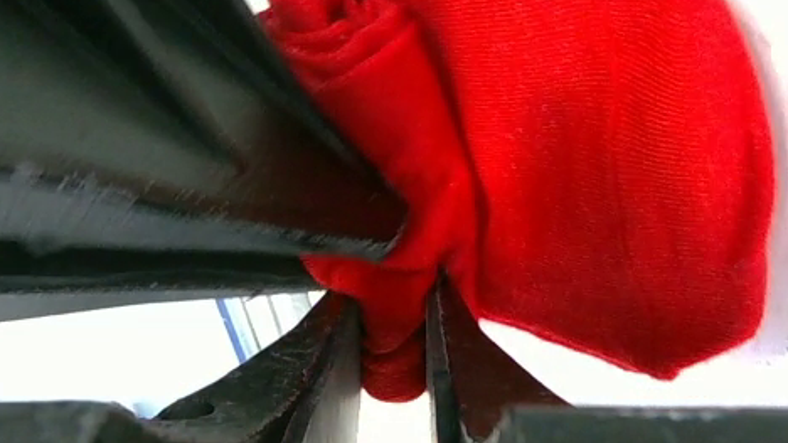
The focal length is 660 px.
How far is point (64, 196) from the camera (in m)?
0.074
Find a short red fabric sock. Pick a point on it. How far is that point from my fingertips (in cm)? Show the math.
Where the fingertips would meet: pixel (397, 286), depth ≈ 14.9 cm
Short red fabric sock: pixel (627, 140), depth ≈ 10.2 cm
Forward = object depth − fingertip depth = 10.2 − 14.9 = -4.7 cm
Right of the fingertips ≈ 3.7 cm
Down from the fingertips ≈ -2.8 cm
Distance = √(forward² + right² + down²) = √((-4.7)² + 3.7² + (-2.8)²) = 6.6 cm
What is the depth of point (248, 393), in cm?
8.0
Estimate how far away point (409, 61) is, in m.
0.116
